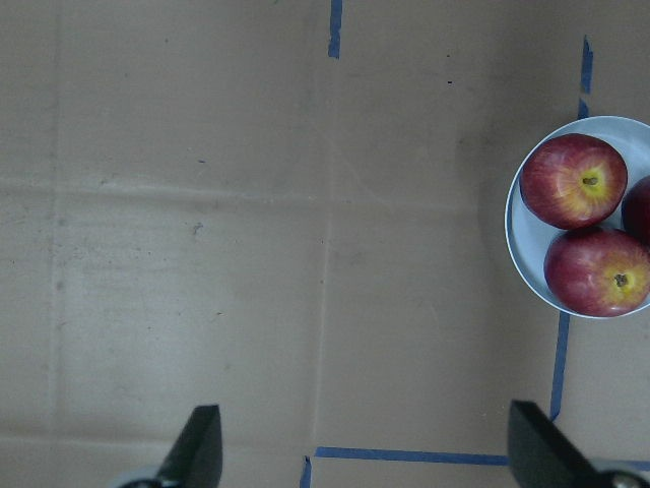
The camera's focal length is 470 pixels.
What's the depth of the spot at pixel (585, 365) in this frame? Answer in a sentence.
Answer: From the lens, the spot at pixel (585, 365) is about 45.3 centimetres away.
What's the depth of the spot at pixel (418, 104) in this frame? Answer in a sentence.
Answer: From the lens, the spot at pixel (418, 104) is about 43.2 centimetres away.
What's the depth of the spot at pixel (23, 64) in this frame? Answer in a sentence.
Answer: From the lens, the spot at pixel (23, 64) is about 42.2 centimetres away.
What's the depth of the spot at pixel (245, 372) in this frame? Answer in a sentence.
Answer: From the lens, the spot at pixel (245, 372) is about 44.4 centimetres away.
